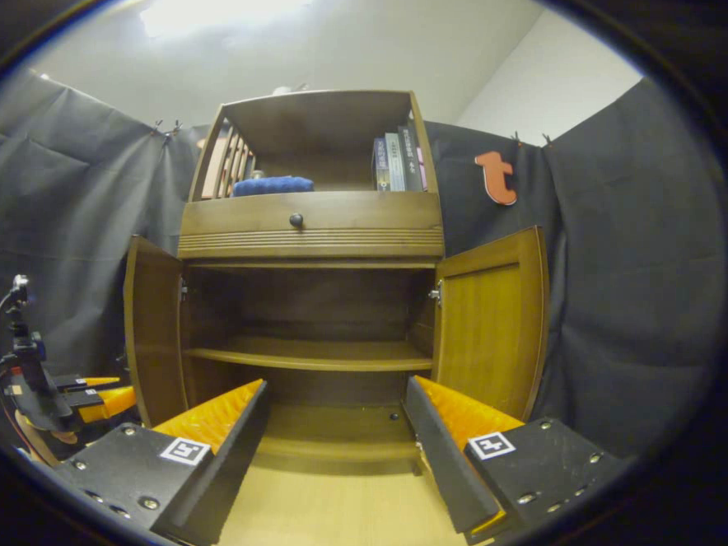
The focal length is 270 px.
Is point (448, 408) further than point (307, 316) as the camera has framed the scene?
No

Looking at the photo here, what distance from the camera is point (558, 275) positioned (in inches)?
35.12

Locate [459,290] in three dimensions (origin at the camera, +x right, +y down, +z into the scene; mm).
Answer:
(155, 31, 406)

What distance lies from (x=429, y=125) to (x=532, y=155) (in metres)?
0.573

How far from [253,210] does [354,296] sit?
0.465m

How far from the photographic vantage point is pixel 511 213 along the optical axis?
95.1cm

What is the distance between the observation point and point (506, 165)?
3.255 ft

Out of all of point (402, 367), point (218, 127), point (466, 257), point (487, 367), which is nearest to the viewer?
point (487, 367)

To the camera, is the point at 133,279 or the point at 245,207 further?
the point at 245,207

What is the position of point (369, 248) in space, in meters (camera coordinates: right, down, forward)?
(0.010, -0.052, 0.489)

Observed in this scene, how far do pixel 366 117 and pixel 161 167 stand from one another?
2.896ft

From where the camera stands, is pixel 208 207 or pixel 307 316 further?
pixel 307 316

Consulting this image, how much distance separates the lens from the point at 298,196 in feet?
1.659

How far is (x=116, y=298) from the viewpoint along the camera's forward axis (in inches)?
22.00

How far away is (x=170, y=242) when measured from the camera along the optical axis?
0.775m

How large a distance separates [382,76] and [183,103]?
5.378 ft

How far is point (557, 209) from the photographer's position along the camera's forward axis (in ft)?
3.094

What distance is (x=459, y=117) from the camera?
7.082ft

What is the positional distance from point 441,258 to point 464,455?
1.487 feet

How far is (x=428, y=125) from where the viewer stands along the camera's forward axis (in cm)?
98.3

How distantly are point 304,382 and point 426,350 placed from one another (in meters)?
0.470

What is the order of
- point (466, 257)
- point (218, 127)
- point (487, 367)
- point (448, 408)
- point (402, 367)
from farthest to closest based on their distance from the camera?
point (218, 127)
point (402, 367)
point (466, 257)
point (487, 367)
point (448, 408)

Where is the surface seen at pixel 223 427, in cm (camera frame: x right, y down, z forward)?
(-5.8, 7.6, 8.4)
